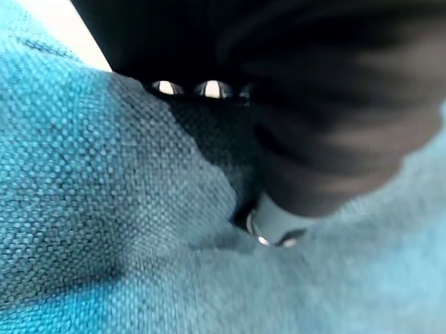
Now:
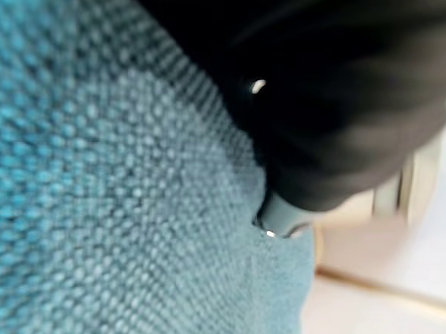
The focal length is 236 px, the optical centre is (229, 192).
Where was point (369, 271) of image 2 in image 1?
out of view
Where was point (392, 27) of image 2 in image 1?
on the gripper
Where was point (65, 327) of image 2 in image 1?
out of view
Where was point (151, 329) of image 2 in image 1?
out of view
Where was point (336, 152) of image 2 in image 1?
on the gripper
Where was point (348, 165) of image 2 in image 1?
on the gripper
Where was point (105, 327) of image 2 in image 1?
out of view
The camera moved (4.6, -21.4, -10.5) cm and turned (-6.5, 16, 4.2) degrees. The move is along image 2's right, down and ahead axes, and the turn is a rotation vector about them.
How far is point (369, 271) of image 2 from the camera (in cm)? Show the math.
Same point in image 1: out of view, so can't triangulate
Depth by eye ≈ 82.7 cm
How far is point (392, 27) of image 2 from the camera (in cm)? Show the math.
Same point in image 1: it moves with the camera, so can't triangulate
Depth by eye ≈ 4.5 cm
